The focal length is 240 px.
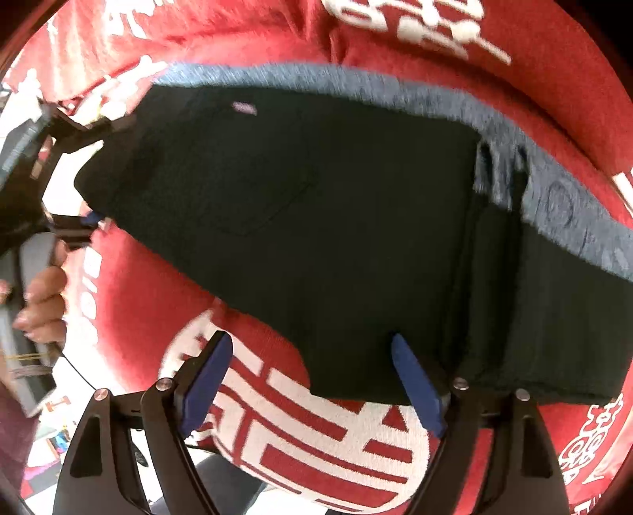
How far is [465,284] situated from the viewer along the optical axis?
10.8 centimetres

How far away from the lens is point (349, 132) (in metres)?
0.134

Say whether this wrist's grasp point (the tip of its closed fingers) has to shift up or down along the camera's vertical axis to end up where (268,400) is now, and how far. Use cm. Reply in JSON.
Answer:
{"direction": "down", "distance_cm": 5.8}

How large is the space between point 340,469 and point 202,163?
251 mm

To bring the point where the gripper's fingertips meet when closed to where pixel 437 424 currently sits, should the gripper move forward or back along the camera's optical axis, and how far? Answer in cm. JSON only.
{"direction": "back", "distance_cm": 7.1}

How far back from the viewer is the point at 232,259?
152 mm

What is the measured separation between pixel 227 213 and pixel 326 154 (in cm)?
7.4

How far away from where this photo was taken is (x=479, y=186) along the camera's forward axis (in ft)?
0.346

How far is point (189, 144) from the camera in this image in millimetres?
159

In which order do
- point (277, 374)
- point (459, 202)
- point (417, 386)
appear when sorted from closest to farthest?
point (417, 386)
point (459, 202)
point (277, 374)

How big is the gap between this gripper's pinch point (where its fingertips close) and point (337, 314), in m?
0.018

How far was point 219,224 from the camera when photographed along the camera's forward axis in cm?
15.3

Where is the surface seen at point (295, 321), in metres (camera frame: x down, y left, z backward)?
(0.031, 0.009, -0.141)

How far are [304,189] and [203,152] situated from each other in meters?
0.087

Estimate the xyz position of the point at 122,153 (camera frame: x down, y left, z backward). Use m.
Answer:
(-0.114, 0.185, -0.167)

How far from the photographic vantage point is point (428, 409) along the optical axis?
0.067 metres

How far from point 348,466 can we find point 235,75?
1.020 feet

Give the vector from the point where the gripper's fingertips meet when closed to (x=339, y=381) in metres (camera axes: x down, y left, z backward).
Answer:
(0.028, -0.016, -0.001)

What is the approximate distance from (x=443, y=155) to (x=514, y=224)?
2.21 inches

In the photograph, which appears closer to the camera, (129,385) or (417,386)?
(417,386)

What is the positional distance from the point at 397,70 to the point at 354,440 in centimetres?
30.0

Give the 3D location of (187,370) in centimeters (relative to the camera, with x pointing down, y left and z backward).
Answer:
(3.7, 4.5, -7.6)

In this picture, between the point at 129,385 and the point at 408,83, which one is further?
the point at 129,385

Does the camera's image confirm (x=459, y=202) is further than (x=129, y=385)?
No

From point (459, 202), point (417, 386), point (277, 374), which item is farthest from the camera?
point (277, 374)

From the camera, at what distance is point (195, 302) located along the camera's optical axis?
0.600ft

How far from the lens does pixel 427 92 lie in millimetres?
112
